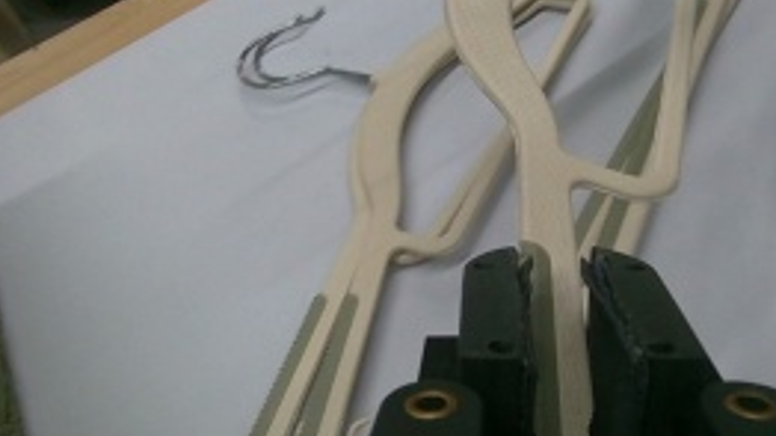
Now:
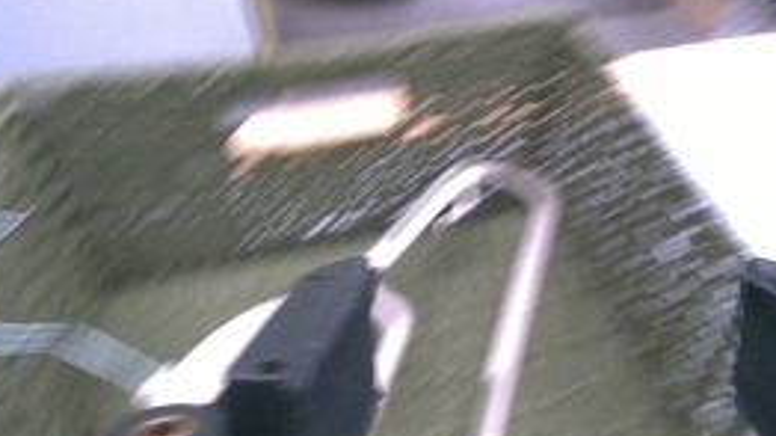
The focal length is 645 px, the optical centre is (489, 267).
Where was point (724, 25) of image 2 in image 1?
out of view
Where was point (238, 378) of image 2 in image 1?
on the gripper
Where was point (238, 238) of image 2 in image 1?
out of view
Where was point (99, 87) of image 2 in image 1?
out of view
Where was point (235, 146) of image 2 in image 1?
out of view
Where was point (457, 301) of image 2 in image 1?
out of view
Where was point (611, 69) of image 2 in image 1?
out of view
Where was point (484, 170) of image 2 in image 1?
out of view
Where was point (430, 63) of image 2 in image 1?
out of view
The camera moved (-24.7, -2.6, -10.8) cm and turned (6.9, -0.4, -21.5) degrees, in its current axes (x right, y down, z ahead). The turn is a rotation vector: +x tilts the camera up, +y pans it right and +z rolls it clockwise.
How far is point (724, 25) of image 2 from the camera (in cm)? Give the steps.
Match in image 1: out of view, so can't triangulate
Depth by eye ≈ 177.1 cm
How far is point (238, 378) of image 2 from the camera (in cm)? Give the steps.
Match in image 1: it moves with the camera, so can't triangulate
Depth by eye ≈ 7.0 cm
